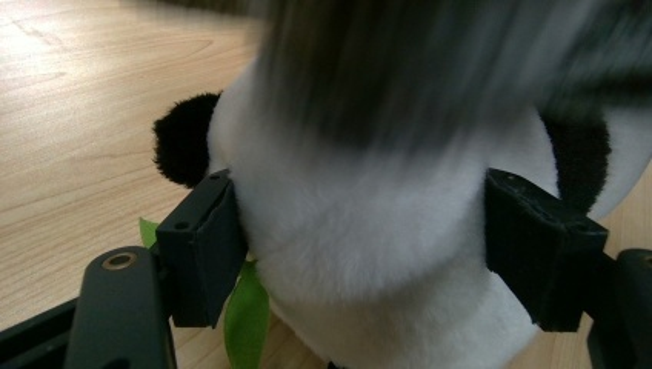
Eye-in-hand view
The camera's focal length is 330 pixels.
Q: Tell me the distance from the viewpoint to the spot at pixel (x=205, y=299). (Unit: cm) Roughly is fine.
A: 7
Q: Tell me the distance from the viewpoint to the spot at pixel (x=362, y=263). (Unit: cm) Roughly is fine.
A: 8
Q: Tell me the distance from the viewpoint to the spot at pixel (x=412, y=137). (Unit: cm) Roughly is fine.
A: 8
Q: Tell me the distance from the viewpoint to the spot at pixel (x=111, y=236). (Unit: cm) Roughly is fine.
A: 14
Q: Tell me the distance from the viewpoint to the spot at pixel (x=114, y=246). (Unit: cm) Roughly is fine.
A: 14
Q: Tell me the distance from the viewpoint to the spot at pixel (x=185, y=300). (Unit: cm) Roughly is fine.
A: 7
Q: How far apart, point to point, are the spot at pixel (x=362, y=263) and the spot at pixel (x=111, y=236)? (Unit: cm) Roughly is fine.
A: 11
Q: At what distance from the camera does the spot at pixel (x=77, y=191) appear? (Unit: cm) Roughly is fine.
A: 14
